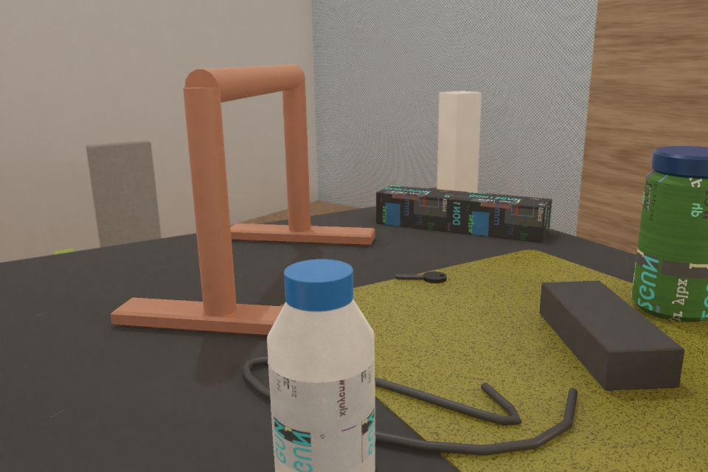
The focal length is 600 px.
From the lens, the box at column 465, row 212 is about 26.1 in away.
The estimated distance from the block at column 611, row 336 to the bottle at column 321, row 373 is 7.9 in.
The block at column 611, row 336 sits 14.3 in from the camera.
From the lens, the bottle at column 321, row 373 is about 9.9 in away.
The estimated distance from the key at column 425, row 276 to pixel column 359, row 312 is 10.6 in.
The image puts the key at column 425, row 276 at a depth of 20.9 in.
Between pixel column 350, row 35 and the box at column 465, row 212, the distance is 154.2 in.
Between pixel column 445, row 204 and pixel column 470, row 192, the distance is 1.6 in.
